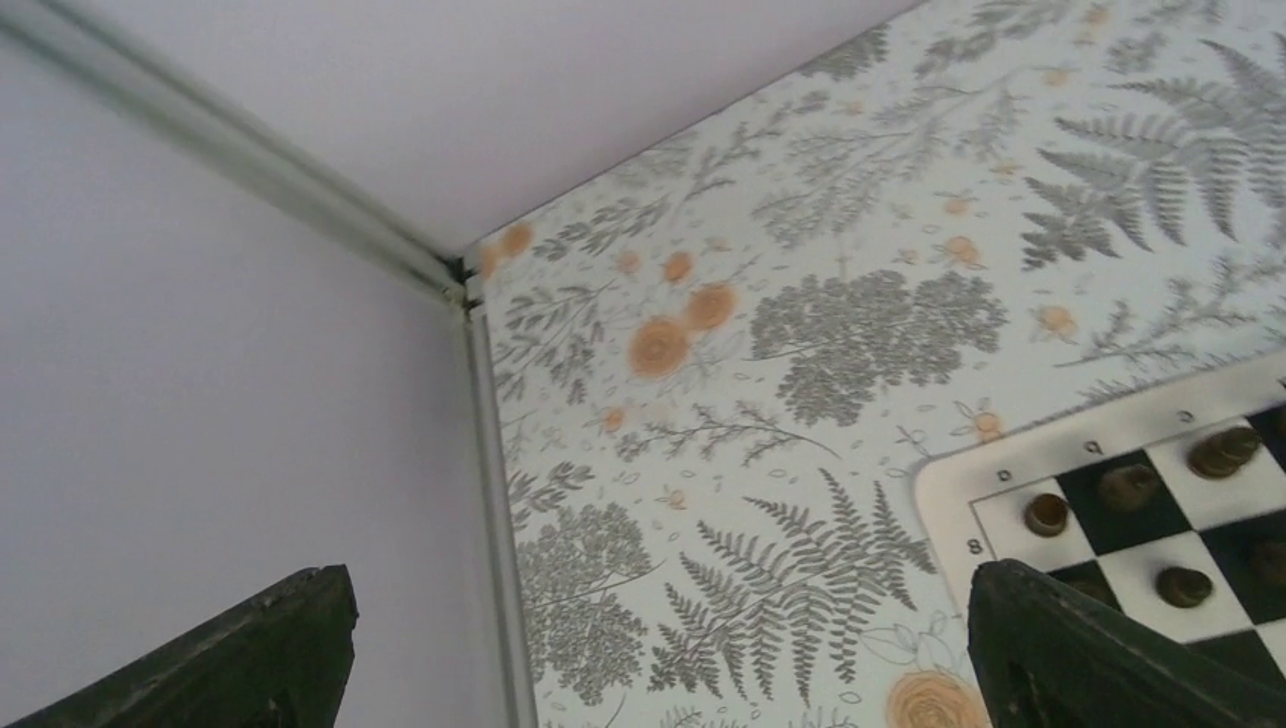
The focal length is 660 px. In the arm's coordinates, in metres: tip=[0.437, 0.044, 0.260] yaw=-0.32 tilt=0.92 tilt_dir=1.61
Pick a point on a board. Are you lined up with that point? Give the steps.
Board: at (1203, 519)
Spot straight below the gripper: (890, 629)
Error right in the picture ≈ 0.127 m
Error up in the picture ≈ 0.039 m
Picture right, in the arm's axes = (cos(yaw), sin(yaw)) = (cos(-0.32), sin(-0.32)) = (0.949, -0.315)
Picture up, in the arm's axes = (-sin(yaw), cos(yaw)) = (0.315, 0.949)
Move = error right × picture right + error up × picture up = 0.127 × (0.949, -0.315) + 0.039 × (0.315, 0.949) = (0.133, -0.003) m
Target = tip + move = (0.437, 0.044) + (0.133, -0.003) = (0.570, 0.041) m
Length of the move = √(0.133² + (-0.003)²) = 0.133 m
Lined up (within 0.02 m)? 0.133 ≥ 0.02, so no
